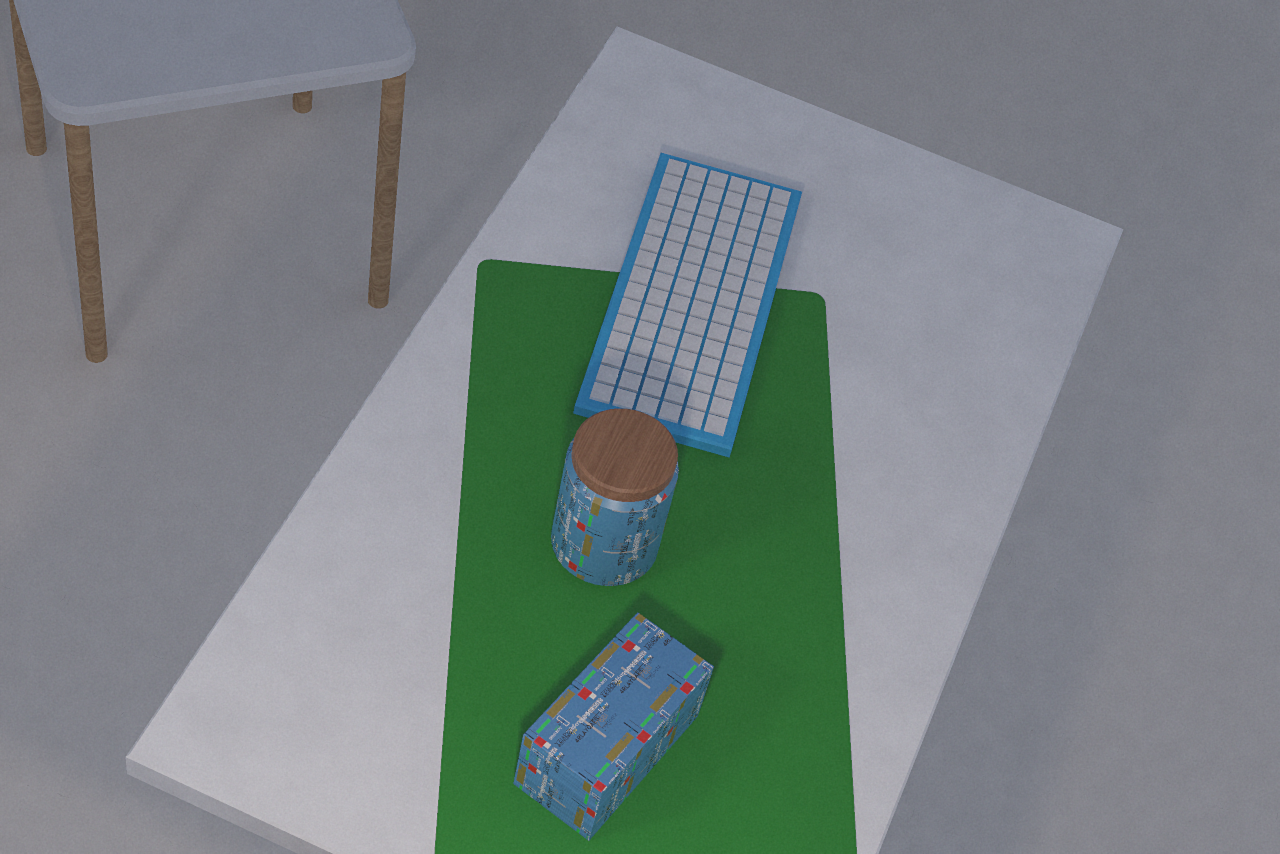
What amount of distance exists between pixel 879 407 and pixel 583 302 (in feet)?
0.858

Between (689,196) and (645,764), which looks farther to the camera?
(689,196)

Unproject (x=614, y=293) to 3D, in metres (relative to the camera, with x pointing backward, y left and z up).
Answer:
(-1.804, 0.021, 0.111)

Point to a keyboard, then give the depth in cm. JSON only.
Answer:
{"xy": [692, 302], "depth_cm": 181.0}

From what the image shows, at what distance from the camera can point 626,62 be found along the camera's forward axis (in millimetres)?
1997

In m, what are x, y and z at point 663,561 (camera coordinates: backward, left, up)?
(-1.664, -0.018, -0.103)

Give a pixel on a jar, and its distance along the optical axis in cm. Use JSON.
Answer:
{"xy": [614, 497], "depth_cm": 155.1}

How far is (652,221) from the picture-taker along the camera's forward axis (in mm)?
1855

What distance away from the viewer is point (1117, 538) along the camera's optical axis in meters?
2.872

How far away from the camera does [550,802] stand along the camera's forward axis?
1511 mm

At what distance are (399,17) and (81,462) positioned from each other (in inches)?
26.92

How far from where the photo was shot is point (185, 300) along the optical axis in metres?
2.891

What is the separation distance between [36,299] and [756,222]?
52.46 inches

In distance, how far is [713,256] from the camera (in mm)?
1840

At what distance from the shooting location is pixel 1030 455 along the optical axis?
1781 millimetres

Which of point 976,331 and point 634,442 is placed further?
point 976,331

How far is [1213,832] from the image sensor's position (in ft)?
8.596

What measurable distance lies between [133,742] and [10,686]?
0.529 feet

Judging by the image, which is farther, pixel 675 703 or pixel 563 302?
pixel 563 302
